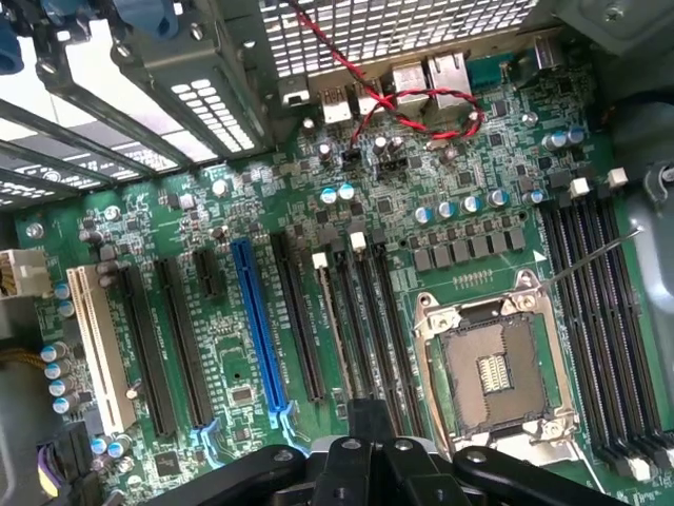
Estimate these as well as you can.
[request] Which sits further from the lens, the spot at column 72, row 225 or the spot at column 251, row 20?
[reply] the spot at column 72, row 225
[request] Checking: how far is the spot at column 572, row 397 from my camera right now? Round it.
[reply] approximately 23 cm
[request] Is the separation between the spot at column 219, row 179 and the camera under 30 cm?
[reply] yes
[request] Depth estimate for the spot at column 479, row 51, please. Round it.
[reply] approximately 20 cm
[request] Find the depth of the spot at column 185, row 313. Round it.
[reply] approximately 22 cm
[request] Could you tell me how far apart the spot at column 185, row 313 and the spot at column 72, row 225 really are? Round it.
[reply] approximately 8 cm
[request] What's the distance from my viewpoint to the spot at column 563, row 174? Round it.
[reply] approximately 22 cm
